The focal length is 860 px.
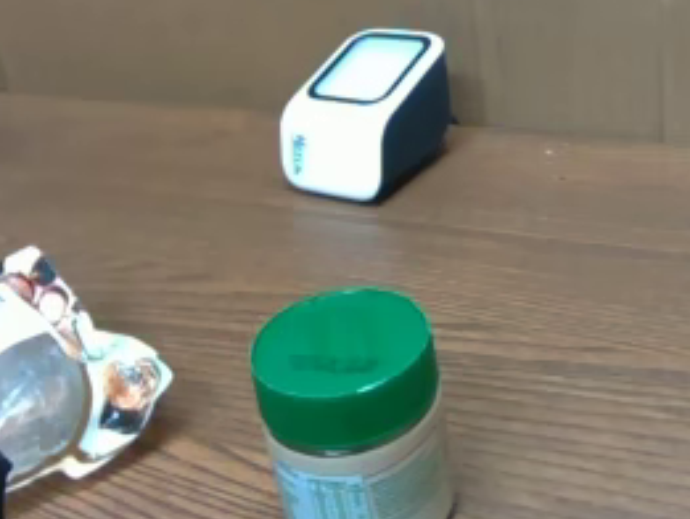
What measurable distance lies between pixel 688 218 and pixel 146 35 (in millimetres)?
580

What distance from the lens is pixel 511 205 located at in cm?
56.4

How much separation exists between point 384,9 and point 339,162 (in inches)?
6.76

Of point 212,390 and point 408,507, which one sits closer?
point 408,507

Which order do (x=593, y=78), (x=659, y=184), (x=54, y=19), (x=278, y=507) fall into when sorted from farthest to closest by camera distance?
(x=54, y=19) > (x=593, y=78) > (x=659, y=184) > (x=278, y=507)

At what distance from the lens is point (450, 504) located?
1.115 feet

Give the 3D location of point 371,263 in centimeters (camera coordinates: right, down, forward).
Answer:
(1.8, 0.2, 53.3)

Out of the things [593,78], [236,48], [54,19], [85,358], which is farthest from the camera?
[54,19]

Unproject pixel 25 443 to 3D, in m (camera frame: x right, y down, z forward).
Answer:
(-0.135, 0.078, 0.398)

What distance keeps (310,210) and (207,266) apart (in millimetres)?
87

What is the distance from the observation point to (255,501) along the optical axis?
0.38 meters

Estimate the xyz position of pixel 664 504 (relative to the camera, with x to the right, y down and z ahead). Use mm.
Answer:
(125, 95, 331)

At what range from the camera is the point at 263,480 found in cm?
38.7

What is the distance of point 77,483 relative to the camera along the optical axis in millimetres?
407

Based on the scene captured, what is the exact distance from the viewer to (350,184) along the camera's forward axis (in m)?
0.60

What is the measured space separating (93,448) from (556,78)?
16.51 inches

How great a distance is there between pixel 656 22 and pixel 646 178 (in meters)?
0.11

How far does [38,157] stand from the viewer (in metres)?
0.80

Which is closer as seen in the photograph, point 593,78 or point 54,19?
point 593,78

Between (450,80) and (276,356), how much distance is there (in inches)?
16.92

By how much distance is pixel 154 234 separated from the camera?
61.8 centimetres

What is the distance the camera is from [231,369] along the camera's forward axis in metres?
0.46

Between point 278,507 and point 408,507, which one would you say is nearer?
point 408,507
